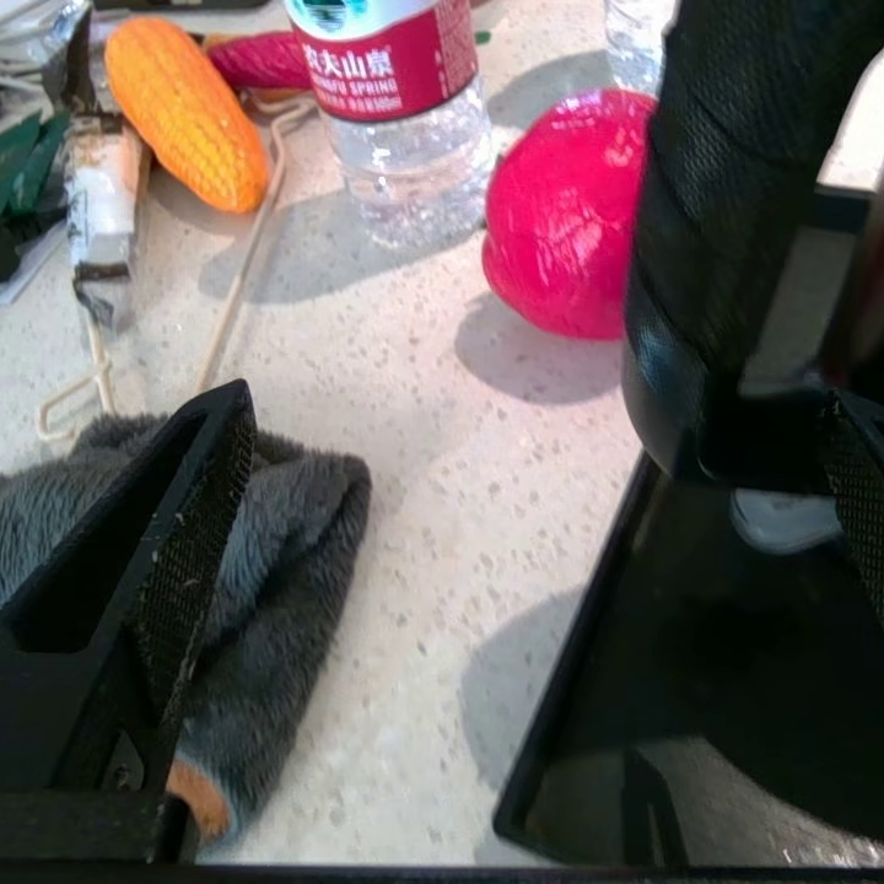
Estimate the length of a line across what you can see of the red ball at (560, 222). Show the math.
Physical size ≈ 7.4 cm
Edges: (546, 329), (579, 94)
Size in the image = √((579 − 546)² + (329 − 94)²) = 237 px
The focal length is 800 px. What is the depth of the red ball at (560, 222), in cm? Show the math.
Depth = focal length × physical size ÷ size in the image = 800 × 7.4 ÷ 237 = 25.0 cm
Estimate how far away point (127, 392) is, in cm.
30.9
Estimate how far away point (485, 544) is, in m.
0.246
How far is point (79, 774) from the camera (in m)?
0.070
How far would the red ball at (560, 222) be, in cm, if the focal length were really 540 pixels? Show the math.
Depth = focal length × physical size ÷ size in the image = 540 × 7.4 ÷ 237 = 16.9 cm
